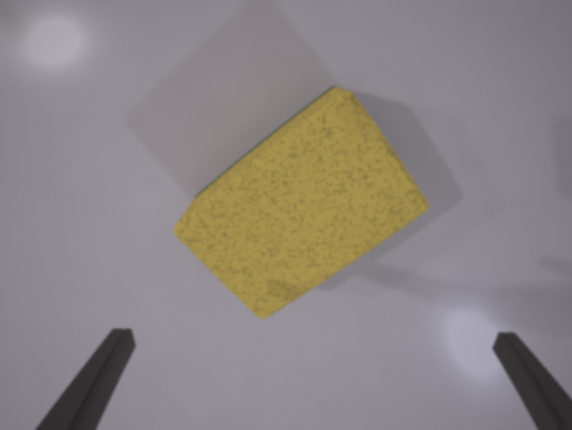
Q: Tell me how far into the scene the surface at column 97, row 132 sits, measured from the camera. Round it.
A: 17 cm
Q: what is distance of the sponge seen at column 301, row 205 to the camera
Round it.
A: 14 cm
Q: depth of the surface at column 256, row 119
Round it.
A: 16 cm
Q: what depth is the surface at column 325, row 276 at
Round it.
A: 15 cm
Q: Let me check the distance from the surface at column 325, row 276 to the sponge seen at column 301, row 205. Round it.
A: 3 cm
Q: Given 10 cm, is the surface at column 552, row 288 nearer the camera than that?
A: no
